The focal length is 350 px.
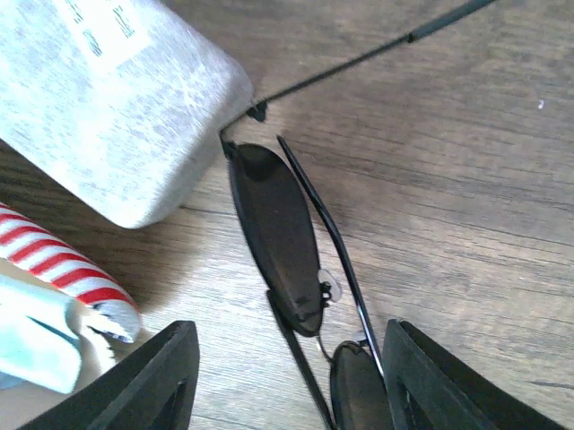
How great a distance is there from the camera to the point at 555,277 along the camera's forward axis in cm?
13.3

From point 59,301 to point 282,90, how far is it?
126 mm

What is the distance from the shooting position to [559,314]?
0.446 feet

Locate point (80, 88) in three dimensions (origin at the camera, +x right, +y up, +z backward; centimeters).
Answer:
(-6.2, 3.9, -10.5)

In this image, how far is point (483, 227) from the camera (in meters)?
0.132

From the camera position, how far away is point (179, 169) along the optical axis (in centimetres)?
11.0

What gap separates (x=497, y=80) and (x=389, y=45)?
3.9 cm

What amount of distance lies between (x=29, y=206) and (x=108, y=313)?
0.266 feet

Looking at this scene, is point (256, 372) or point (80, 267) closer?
point (80, 267)

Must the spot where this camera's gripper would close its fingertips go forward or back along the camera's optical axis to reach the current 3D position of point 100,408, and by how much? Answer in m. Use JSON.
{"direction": "back", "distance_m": 0.041}

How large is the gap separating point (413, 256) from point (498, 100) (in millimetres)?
64

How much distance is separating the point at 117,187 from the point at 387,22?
107 mm

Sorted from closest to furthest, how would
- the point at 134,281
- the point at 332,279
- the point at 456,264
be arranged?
1. the point at 332,279
2. the point at 456,264
3. the point at 134,281

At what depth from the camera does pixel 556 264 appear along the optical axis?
13.2 centimetres

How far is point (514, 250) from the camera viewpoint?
0.436 ft

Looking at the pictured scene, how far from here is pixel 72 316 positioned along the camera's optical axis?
0.500 ft

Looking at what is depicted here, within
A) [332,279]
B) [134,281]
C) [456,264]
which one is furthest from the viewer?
[134,281]

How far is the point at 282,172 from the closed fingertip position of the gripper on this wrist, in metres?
0.054

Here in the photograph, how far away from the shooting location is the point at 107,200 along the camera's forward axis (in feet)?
0.371

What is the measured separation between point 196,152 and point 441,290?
0.355 ft

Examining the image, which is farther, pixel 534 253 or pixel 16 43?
pixel 534 253

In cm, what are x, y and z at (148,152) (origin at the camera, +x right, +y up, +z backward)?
(-4.2, 1.9, -10.7)

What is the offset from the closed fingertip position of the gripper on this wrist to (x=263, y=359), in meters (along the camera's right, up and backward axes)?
(-0.012, -0.032, -0.064)

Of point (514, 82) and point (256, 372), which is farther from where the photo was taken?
point (256, 372)

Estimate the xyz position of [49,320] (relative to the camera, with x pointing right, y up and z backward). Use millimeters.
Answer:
(-101, -45, -149)

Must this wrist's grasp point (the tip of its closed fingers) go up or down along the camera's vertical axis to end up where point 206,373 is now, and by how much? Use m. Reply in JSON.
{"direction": "down", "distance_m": 0.041}

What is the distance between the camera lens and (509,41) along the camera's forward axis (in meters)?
0.117
